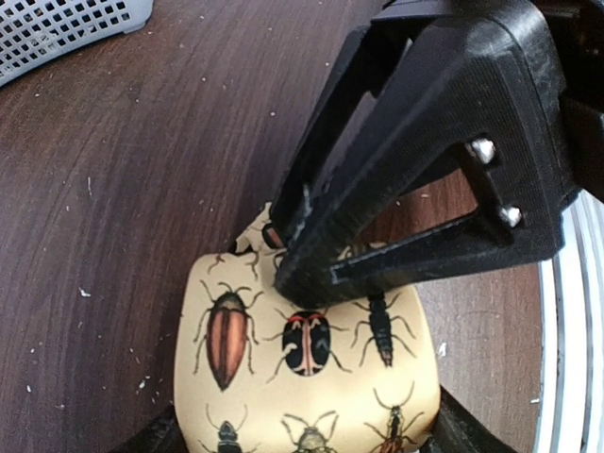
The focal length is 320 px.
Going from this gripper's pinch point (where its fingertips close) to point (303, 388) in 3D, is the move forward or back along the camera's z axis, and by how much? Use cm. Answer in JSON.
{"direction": "back", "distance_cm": 2.3}

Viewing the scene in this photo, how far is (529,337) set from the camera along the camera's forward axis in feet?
0.459

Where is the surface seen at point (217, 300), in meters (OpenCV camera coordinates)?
(-0.026, 0.018, 0.084)

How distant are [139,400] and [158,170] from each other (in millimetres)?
120

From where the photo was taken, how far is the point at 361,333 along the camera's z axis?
0.263 feet

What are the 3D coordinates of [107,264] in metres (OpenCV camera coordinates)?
(-0.104, 0.015, 0.139)

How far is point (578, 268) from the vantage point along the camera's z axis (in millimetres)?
157

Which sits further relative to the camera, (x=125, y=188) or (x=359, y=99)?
(x=125, y=188)

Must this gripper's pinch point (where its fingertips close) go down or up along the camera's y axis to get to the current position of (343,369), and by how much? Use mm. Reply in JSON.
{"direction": "up", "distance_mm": 19}

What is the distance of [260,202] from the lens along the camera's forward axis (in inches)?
6.21

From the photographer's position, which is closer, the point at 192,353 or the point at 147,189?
the point at 192,353

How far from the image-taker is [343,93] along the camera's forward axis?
9.6 centimetres

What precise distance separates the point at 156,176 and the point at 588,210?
0.961 feet

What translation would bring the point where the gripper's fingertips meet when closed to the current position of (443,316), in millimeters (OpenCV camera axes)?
(63, -13, 49)

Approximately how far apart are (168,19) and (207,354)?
11.24 inches

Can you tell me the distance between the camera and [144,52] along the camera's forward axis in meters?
0.200

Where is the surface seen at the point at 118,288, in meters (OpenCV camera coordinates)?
(-0.095, 0.026, 0.135)

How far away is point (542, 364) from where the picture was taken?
0.440 ft

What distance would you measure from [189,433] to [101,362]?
0.092 meters

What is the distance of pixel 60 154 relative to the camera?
162 mm

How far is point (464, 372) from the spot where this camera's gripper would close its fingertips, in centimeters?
8.4

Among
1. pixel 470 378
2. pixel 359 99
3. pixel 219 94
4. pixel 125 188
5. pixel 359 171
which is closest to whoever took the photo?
pixel 359 171

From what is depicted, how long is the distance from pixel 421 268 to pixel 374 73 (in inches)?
2.53

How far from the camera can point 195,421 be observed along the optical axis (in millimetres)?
65

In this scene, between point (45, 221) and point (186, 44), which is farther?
point (186, 44)

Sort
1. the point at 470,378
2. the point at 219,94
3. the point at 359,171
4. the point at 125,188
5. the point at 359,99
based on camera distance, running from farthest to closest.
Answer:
the point at 219,94, the point at 125,188, the point at 470,378, the point at 359,99, the point at 359,171

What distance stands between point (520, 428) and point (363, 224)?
152 millimetres
